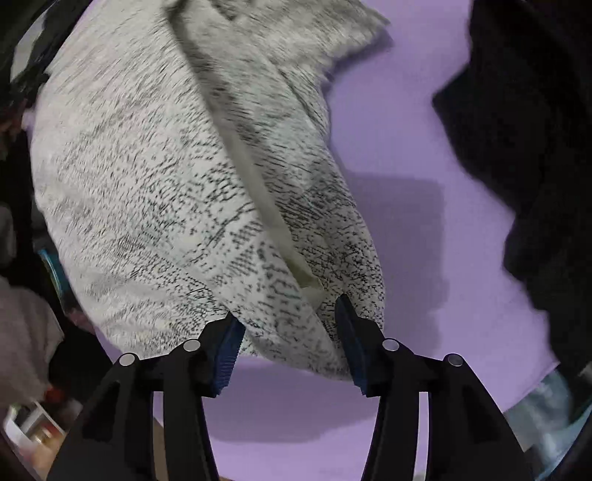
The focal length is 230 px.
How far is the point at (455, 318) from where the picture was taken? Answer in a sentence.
The estimated depth of the point at (455, 318) from the camera is 17.7 cm.
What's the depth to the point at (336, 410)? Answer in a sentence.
The depth at the point at (336, 410) is 20.6 cm.
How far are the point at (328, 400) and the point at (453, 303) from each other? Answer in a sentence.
Measured point to point, the point at (328, 400) and the point at (453, 303) are 16.2 cm apart.
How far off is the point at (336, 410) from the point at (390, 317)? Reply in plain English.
Straight-line distance, the point at (390, 317) to the point at (336, 410): 12.6 cm.
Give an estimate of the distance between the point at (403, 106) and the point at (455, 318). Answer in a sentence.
Between the point at (403, 106) and the point at (455, 318), the distance is 20.2 cm.
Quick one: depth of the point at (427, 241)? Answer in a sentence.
The depth at the point at (427, 241) is 17.0 cm.
